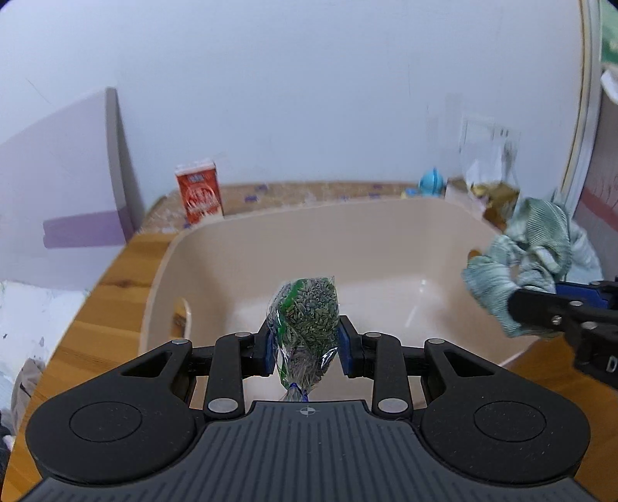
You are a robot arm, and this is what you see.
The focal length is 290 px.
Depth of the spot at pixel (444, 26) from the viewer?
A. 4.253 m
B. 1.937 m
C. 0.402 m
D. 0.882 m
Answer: C.
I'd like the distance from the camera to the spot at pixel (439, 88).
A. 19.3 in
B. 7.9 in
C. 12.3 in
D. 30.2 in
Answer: A.
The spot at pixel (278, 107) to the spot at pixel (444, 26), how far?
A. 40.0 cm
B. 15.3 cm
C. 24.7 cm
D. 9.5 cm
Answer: A.
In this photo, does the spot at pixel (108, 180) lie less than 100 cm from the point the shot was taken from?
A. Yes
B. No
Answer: A.
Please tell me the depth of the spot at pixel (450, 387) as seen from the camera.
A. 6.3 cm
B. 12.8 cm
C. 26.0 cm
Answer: A.
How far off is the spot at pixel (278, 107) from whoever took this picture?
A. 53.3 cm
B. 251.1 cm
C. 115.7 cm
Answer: A.
